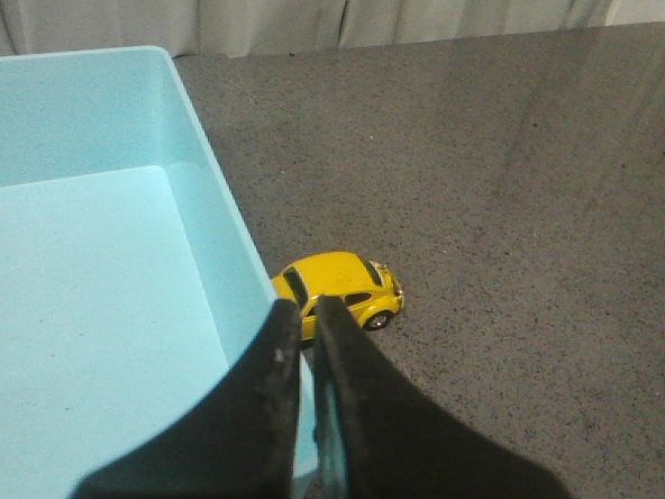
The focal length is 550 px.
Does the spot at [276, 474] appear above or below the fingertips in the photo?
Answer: Below
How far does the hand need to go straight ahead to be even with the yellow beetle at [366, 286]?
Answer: 19.8cm
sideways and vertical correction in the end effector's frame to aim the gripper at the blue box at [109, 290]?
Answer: 12.2cm to the left / 10.2cm down
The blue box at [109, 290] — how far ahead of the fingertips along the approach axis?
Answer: 21.7cm
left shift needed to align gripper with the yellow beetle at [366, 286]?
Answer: No
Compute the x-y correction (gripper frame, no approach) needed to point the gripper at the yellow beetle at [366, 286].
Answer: 4.0cm to the right / 9.0cm down
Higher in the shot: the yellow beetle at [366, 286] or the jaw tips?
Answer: The yellow beetle at [366, 286]
